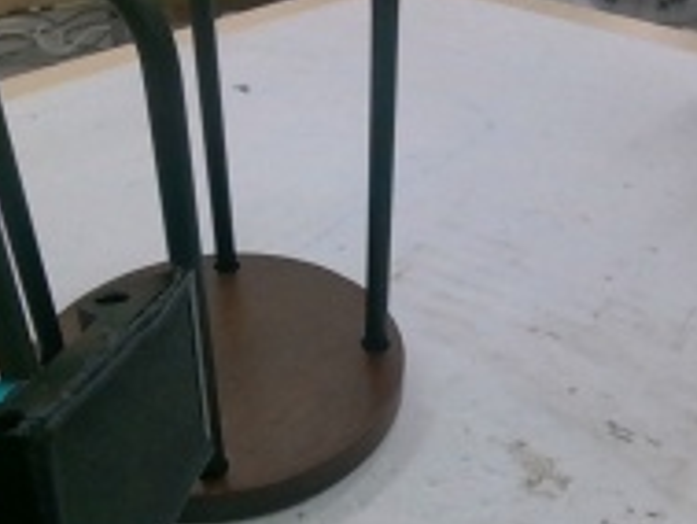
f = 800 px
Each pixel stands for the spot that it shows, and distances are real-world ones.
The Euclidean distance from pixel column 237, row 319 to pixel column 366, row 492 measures 0.073 metres.
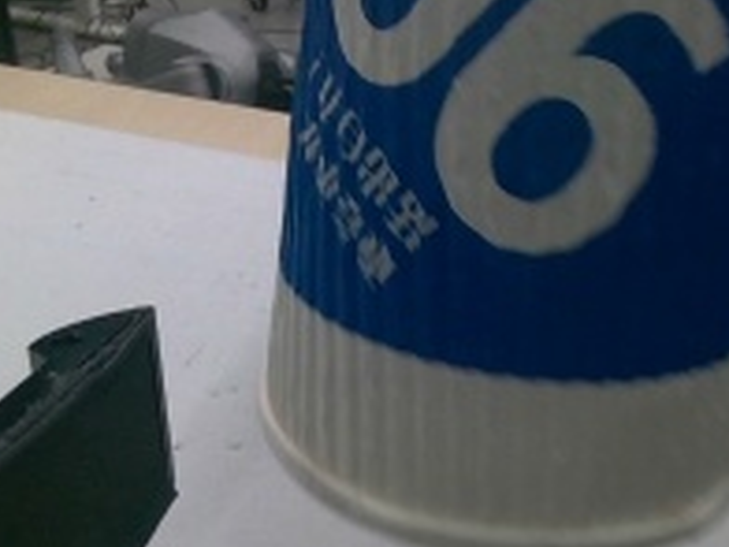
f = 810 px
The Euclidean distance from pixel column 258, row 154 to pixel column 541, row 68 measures 0.424 metres.
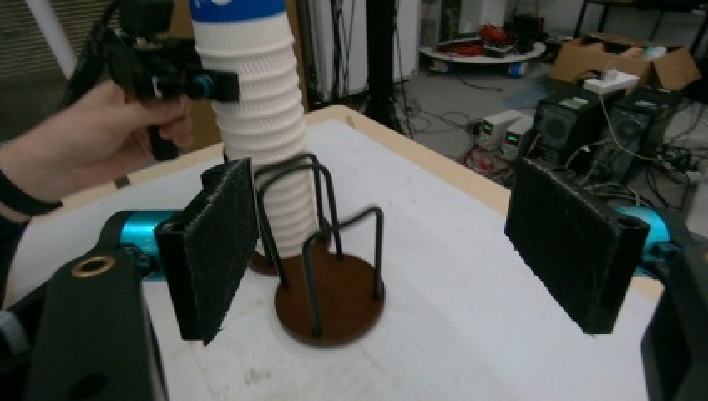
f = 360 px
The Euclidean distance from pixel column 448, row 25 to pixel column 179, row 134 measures 2.993 metres.
